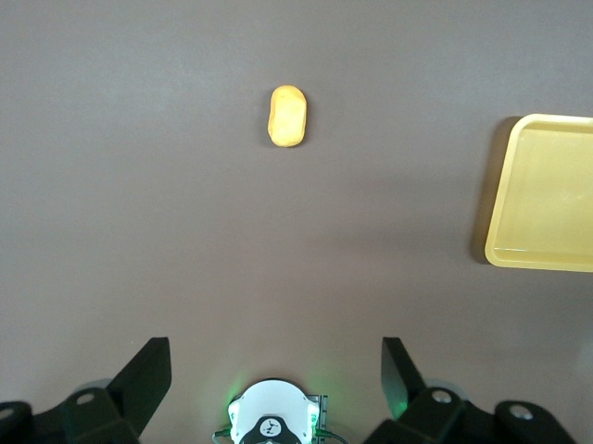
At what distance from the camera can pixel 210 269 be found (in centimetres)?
65.9

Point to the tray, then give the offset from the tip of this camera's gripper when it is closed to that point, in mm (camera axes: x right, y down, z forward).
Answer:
(500, 204), offset (353, -98, 443)

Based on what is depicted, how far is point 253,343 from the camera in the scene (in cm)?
69.9

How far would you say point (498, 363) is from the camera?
2.306 ft

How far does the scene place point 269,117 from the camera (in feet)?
1.935

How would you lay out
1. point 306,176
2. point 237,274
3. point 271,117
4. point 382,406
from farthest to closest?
point 382,406, point 237,274, point 306,176, point 271,117

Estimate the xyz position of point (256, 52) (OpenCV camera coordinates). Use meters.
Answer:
(-0.068, -0.275, 0.564)

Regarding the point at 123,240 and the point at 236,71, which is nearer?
the point at 236,71

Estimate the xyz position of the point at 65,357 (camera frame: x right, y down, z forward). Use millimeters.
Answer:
(-468, 264, 712)

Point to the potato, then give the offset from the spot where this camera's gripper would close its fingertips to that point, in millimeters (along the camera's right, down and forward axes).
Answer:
[288, 116], offset (-6, -227, 373)

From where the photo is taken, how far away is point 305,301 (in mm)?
674

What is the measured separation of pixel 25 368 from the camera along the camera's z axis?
72.0 centimetres

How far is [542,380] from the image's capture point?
0.711 meters

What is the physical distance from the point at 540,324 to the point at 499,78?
0.461m

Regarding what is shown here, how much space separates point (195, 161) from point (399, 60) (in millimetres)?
370

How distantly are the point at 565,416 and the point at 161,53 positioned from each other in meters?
1.025

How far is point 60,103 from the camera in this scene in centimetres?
58.3

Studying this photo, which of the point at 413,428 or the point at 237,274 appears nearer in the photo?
the point at 413,428

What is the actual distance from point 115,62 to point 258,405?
25.95 inches
